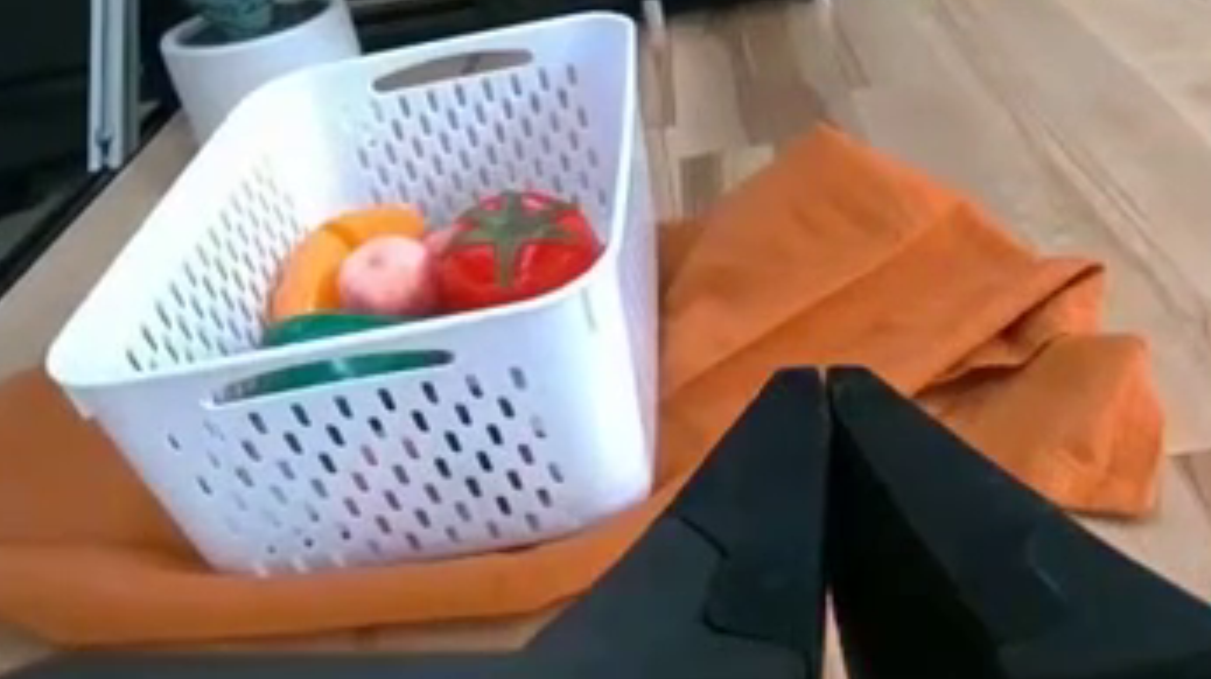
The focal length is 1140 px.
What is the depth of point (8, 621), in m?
0.327
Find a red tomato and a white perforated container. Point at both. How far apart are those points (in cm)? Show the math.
Red tomato: at (519, 239), depth ≈ 37.4 cm
White perforated container: at (474, 456), depth ≈ 29.6 cm
Difference in the image plane ≈ 5.5 cm
Depth difference = 37.4 − 29.6 = 7.8 cm
Distance = √(difference in the image plane² + depth difference²) = √(5.5² + 7.8²) = 9.5 cm
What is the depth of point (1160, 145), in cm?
48.0
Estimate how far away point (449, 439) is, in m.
0.293
